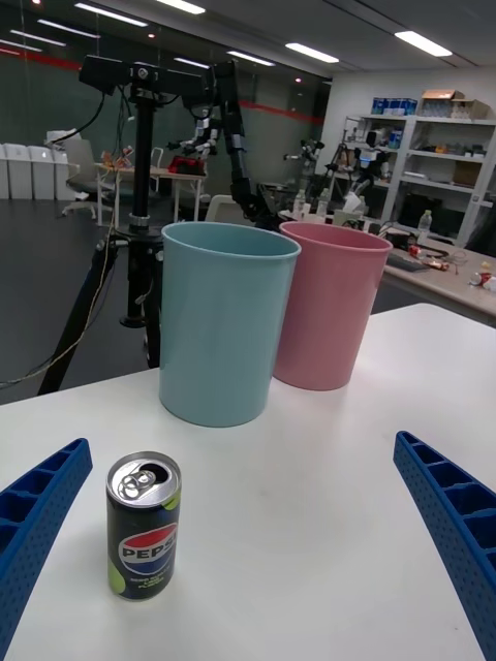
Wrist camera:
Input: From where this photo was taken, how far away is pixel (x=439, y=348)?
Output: Approximately 82.5 cm.
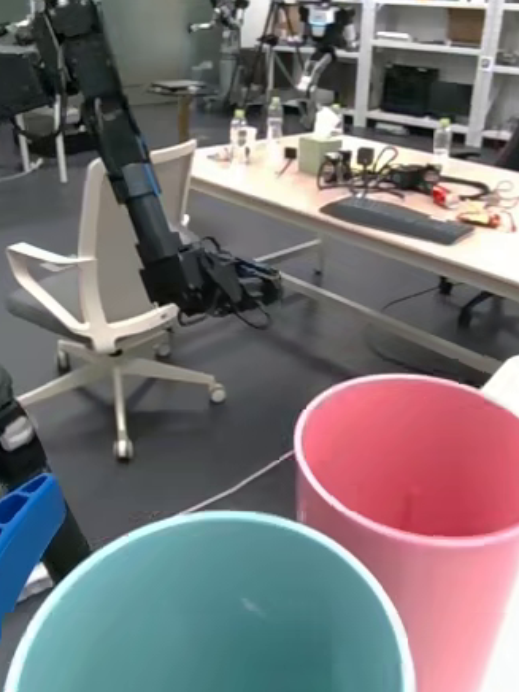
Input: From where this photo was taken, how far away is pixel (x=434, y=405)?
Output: Approximately 46.0 cm.
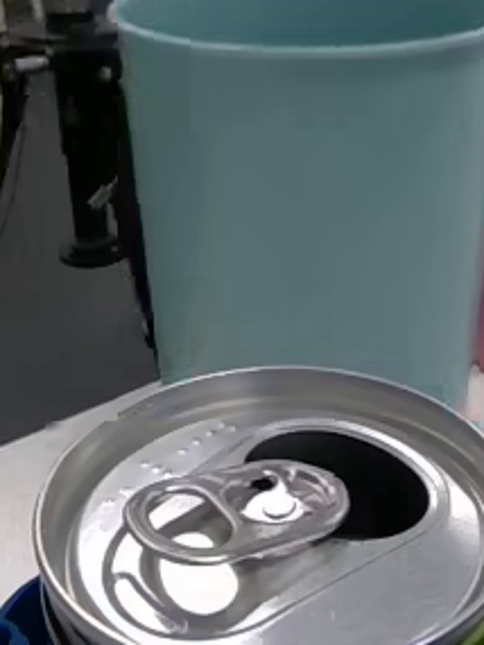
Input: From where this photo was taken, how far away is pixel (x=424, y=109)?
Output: Approximately 29.8 cm.
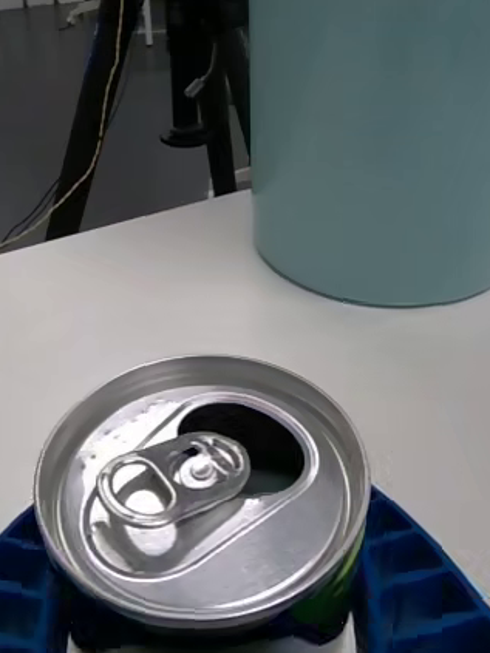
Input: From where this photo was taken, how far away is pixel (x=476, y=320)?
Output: Approximately 29.9 cm.
